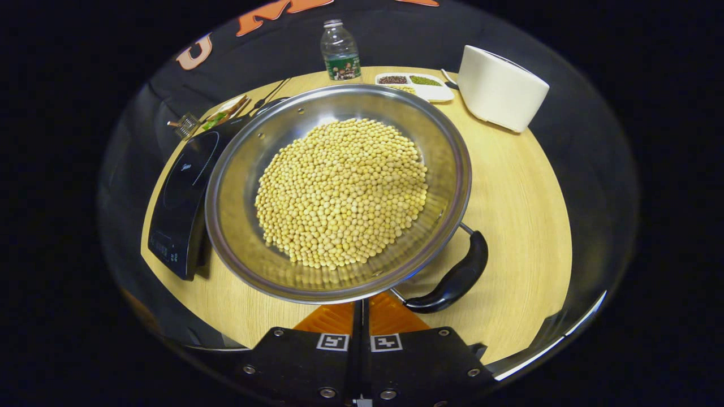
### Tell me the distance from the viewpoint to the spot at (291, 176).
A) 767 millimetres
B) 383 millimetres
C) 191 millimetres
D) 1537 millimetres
C)

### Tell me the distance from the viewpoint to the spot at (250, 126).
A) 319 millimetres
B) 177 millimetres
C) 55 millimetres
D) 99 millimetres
B)

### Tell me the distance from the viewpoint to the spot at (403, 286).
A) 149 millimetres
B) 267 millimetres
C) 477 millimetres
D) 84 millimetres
A)

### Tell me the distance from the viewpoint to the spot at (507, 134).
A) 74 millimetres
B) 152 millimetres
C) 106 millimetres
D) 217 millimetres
D)

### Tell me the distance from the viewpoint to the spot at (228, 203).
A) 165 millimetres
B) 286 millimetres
A)

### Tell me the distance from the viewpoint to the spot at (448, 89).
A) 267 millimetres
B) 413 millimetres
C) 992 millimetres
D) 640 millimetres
A)

